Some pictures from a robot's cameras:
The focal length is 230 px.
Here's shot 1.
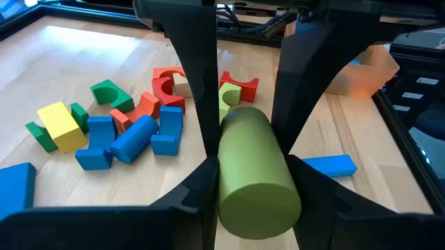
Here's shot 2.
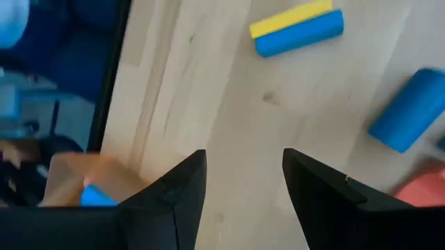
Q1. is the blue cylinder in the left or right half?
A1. Right

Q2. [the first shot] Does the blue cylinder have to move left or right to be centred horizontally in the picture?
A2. Right

